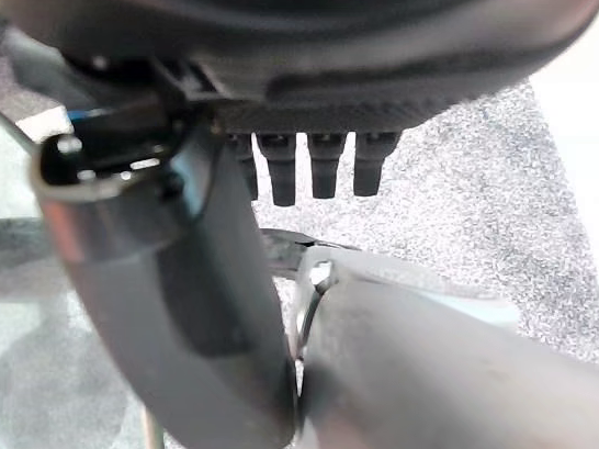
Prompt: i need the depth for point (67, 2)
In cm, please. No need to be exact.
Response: That's 4 centimeters.

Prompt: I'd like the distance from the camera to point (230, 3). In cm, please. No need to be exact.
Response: Looks like 4 centimeters.

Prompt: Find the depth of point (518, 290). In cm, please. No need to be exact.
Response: 44 centimeters from the camera.

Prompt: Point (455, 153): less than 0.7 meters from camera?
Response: yep

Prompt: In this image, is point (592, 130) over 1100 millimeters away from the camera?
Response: nope

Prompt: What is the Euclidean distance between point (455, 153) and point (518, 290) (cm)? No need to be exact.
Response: ~20 centimeters

